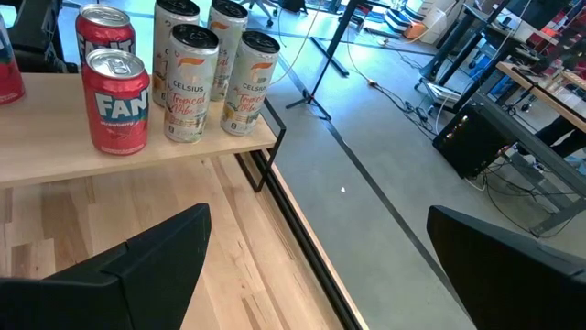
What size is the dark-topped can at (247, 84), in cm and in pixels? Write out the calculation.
Real span: about 15.9 cm
Edge pixels: (232, 134), (263, 34)
Span in the image = sqrt((263 - 232)^2 + (134 - 34)^2) = 105 px
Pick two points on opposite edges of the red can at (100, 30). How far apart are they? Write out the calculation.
Real span: about 6.4 cm
Edge pixels: (77, 35), (131, 25)
Span in the image = sqrt((131 - 77)^2 + (35 - 25)^2) = 55 px
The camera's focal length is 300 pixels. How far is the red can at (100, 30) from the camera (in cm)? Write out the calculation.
Depth = focal length * real span / span in the image = 300 * 6.4 / 55 = 34.9 cm
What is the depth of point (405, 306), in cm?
156.4
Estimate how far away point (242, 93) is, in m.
0.432
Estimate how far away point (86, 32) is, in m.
0.357
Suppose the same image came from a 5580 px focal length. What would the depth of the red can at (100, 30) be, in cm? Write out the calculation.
Depth = focal length * real span / span in the image = 5580 * 6.4 / 55 = 649.3 cm
